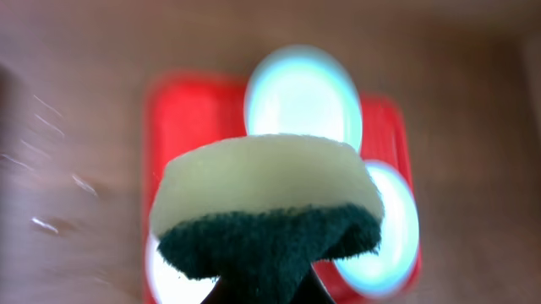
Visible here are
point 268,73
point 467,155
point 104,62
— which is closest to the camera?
point 104,62

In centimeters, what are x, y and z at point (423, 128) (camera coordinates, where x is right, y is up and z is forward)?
(28.4, 4.6, 51.0)

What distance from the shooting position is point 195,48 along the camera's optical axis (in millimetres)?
339

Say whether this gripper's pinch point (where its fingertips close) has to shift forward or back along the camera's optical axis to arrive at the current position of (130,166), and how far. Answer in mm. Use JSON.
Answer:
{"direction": "forward", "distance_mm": 194}

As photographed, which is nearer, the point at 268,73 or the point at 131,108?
the point at 131,108

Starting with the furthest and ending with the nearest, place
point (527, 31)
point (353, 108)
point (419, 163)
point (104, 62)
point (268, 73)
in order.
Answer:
point (527, 31) > point (419, 163) > point (353, 108) > point (268, 73) > point (104, 62)

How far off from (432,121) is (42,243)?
0.606 m

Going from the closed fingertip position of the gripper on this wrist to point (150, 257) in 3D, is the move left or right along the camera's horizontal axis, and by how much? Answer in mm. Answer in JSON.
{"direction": "left", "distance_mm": 124}

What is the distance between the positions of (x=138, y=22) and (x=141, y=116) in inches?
4.43

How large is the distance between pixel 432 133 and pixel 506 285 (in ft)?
1.155

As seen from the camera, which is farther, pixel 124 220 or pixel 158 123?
pixel 158 123

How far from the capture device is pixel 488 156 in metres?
0.594

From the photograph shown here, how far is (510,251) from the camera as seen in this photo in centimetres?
57.7

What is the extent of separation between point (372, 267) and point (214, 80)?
0.347 meters

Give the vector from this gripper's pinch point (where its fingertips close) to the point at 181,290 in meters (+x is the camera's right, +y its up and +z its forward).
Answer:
(-0.095, -0.114, 0.197)

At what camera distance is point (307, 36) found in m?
0.421

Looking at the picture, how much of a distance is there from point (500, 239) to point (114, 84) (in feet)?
2.459

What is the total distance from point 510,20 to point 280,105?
670mm

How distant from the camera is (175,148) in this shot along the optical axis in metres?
0.311

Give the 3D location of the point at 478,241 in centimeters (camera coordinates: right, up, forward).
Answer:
(40.9, -17.3, 53.4)

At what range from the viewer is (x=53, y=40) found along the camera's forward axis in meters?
0.276

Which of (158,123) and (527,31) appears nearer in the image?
(158,123)

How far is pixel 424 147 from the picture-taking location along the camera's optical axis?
0.503 metres

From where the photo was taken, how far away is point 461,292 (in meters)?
0.489

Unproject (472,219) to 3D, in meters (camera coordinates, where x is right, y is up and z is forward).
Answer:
(0.398, -0.132, 0.535)

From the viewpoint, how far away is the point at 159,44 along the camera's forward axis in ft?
1.053

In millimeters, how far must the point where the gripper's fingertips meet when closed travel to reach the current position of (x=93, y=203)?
248
